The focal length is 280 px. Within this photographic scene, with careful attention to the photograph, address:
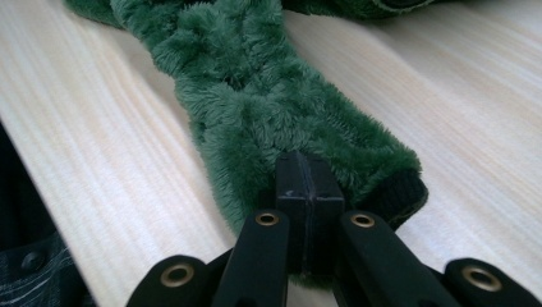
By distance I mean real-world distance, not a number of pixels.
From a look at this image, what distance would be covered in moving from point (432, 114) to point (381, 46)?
0.04 metres

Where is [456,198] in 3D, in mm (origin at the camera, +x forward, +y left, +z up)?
(110, -74, -18)

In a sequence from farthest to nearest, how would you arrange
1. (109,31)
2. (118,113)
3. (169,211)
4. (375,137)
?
(109,31), (118,113), (169,211), (375,137)

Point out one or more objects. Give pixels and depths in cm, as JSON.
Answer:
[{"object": "dark ribbed cuff", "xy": [400, 192], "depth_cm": 7.9}]

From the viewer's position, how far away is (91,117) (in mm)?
136

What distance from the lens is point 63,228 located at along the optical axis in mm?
116

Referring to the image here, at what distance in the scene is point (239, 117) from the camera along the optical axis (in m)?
0.10

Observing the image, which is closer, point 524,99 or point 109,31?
point 524,99

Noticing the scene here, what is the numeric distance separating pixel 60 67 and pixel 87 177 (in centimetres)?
7.1

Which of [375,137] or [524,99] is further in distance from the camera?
[524,99]

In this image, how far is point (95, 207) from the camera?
0.12 metres

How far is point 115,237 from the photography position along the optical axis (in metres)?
0.11

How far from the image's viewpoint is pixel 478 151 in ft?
0.38

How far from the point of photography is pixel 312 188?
0.08m

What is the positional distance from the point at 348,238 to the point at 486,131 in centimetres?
10.0

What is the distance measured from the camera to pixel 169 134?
0.423 feet

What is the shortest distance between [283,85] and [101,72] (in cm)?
10.5

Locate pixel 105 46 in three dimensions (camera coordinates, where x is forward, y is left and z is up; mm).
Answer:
(153, 92, 59)
